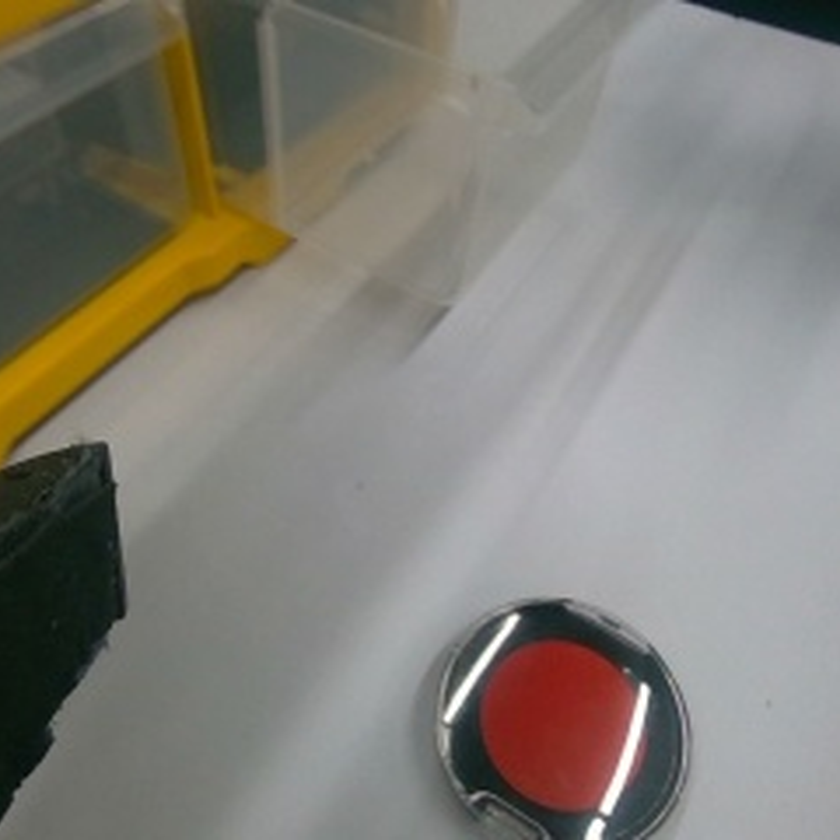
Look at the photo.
gripper opening for the small round red-centred disc at (x=561, y=694) - 3.5 centimetres
depth at the small round red-centred disc at (x=561, y=694) - 18.9 centimetres
